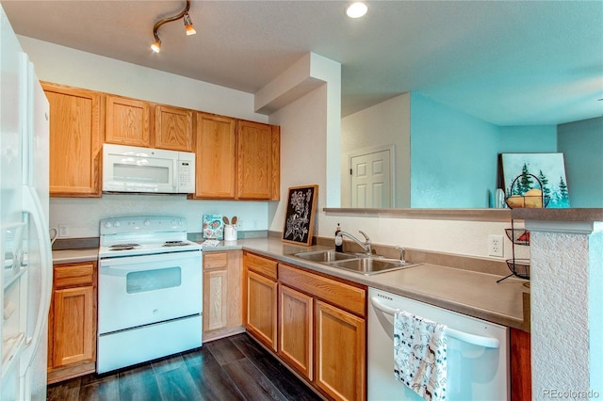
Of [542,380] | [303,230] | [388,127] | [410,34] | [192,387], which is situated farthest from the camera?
[388,127]

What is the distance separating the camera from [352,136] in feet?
14.4

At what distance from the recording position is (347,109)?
4.20m

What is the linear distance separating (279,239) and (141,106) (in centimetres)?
190

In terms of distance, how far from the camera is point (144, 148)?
101 inches

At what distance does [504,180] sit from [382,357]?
4.55 metres

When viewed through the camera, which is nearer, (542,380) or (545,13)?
(542,380)

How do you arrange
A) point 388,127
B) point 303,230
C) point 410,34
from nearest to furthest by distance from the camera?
1. point 410,34
2. point 303,230
3. point 388,127

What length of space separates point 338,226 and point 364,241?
318 mm

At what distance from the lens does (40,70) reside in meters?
2.48

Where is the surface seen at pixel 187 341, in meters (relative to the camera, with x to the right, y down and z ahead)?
(-0.96, 1.18, 2.46)

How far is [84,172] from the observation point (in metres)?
2.38

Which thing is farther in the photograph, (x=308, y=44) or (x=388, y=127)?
(x=388, y=127)

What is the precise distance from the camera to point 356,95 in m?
3.68

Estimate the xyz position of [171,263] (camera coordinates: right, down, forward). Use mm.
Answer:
(-1065, 511, 2398)

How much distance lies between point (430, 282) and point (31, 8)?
314cm

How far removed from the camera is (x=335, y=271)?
1.73 metres

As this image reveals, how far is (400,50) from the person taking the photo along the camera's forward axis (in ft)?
8.60

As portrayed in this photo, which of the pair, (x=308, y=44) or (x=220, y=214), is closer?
(x=308, y=44)

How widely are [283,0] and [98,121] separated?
1762 millimetres

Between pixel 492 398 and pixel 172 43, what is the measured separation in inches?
122

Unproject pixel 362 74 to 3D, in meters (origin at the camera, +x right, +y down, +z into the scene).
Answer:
(0.64, -1.33, 3.11)

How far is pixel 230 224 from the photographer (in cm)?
330
